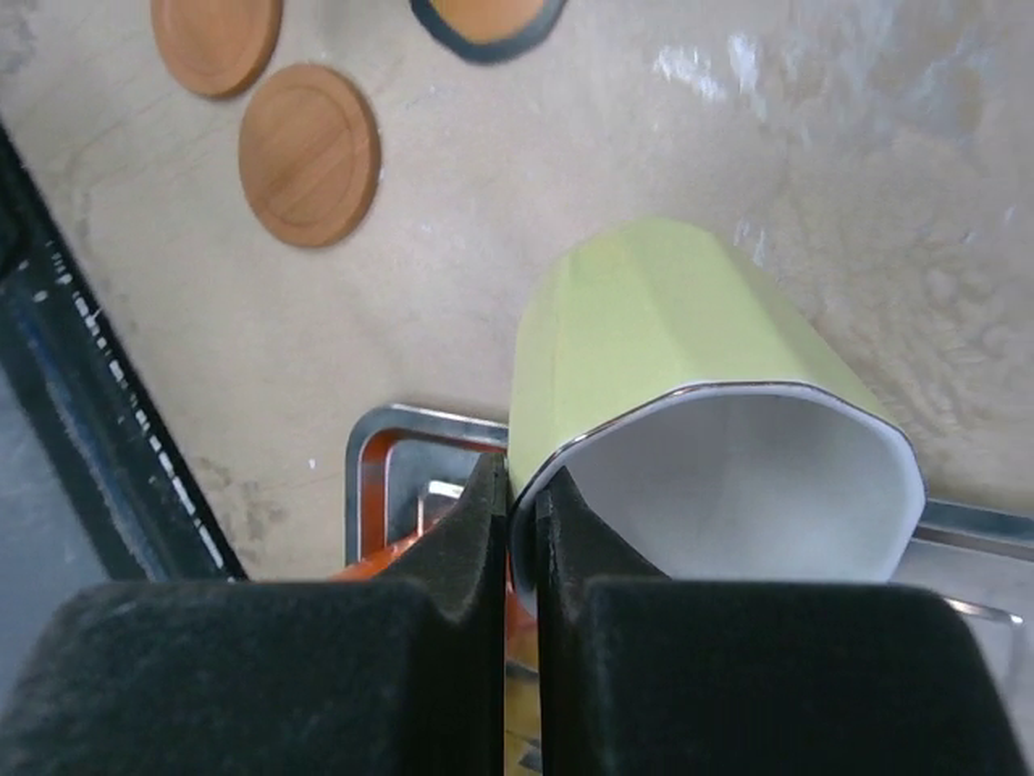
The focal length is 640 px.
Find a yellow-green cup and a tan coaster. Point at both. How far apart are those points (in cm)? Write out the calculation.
Yellow-green cup: at (705, 421), depth ≈ 16.3 cm
Tan coaster: at (311, 144), depth ≈ 32.2 cm
Difference in the image plane ≈ 20.6 cm
Depth difference = 32.2 - 16.3 = 15.9 cm
Straight-line distance = √(difference in the image plane² + depth difference²) = √(20.6² + 15.9²) = 26.0 cm
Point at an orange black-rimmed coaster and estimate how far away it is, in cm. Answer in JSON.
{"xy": [487, 31], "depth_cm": 27.8}
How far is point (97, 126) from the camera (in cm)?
39.4
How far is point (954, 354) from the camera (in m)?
0.228
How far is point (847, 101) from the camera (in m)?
0.228
